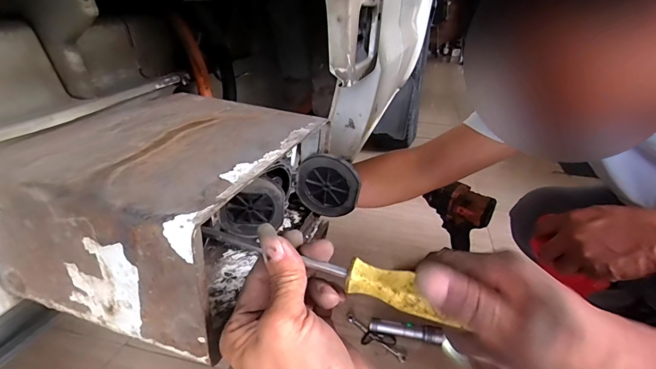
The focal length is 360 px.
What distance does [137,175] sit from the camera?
0.248 m

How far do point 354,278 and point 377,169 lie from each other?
430 millimetres

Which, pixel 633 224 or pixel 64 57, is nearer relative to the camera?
pixel 64 57

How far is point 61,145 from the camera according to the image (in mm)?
285

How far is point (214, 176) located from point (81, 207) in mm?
82

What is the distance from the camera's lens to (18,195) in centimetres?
24.1

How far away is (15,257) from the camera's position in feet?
0.912

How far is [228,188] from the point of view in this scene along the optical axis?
9.48 inches

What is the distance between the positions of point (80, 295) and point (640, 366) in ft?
1.175

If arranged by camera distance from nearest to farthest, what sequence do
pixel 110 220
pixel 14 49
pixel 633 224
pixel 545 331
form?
pixel 545 331 → pixel 110 220 → pixel 14 49 → pixel 633 224

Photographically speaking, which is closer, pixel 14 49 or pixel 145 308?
pixel 145 308

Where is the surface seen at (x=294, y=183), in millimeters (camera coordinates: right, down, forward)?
(-39, -1, 424)

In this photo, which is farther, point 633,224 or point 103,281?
point 633,224

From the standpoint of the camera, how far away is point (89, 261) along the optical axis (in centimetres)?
24.6

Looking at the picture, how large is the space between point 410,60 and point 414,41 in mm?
64

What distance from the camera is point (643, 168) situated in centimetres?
44.7

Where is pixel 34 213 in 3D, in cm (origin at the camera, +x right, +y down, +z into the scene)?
(-19.9, 2.0, 24.4)

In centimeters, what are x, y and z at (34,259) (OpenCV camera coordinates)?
(-21.8, 5.6, 26.8)

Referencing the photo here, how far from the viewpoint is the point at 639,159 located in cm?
44.7

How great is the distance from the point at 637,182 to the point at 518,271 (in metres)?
0.377

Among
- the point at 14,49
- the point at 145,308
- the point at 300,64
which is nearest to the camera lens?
the point at 145,308

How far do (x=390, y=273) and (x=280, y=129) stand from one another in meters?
0.181

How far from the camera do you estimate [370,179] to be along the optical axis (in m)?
0.660
